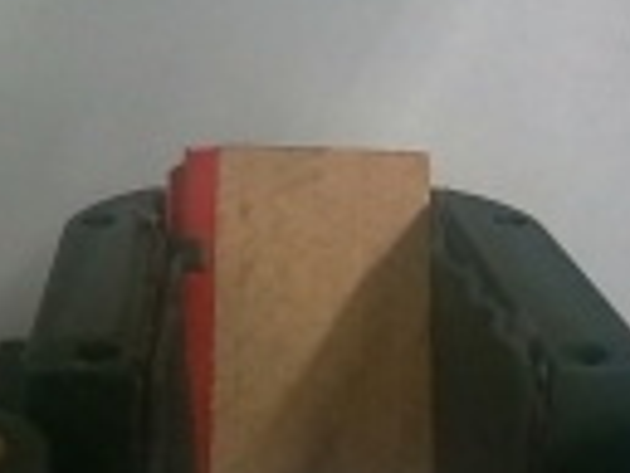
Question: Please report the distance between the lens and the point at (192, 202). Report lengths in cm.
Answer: ~9 cm.

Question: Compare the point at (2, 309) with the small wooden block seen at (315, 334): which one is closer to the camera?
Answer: The small wooden block seen at (315, 334).

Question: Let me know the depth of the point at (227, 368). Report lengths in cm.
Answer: ~9 cm.

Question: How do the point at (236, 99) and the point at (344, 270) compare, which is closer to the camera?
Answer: The point at (344, 270).

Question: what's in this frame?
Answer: A tan block with a red side sits between two dark gripper jaws against a plain pale grey background.

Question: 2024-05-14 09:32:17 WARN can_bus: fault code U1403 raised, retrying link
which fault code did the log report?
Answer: The log reported fault code U1403.

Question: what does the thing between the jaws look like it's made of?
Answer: Probably wood or fibreboard

